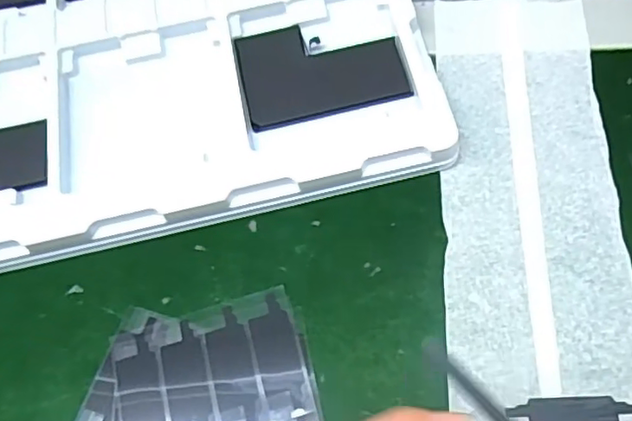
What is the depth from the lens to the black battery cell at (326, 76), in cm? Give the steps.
Opposite edges: (240, 86), (398, 48)
True size parallel to the image plane ~ 9.3 cm
Size in pixels = sqrt((398 - 240)**2 + (86 - 48)**2) = 163 px
Focal length ~ 610 px
Depth = focal length * true size / size in pixels = 610 * 9.3 / 163 = 34.8 cm
